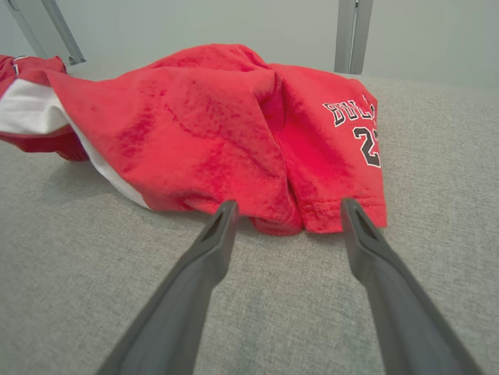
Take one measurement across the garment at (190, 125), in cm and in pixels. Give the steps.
Physical size ~ 24.8 cm
Edge pixels: (9, 88), (380, 165)
Size in the image = sqrt((380 - 9)**2 + (165 - 88)**2) = 379 px
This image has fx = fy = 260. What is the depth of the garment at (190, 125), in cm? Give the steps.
Depth = focal length * physical size / size in the image = 260 * 24.8 / 379 = 17.0 cm
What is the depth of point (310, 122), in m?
0.174
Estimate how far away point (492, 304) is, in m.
0.129
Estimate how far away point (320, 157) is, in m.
0.167
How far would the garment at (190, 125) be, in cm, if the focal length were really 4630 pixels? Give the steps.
Depth = focal length * physical size / size in the image = 4630 * 24.8 / 379 = 303.0 cm
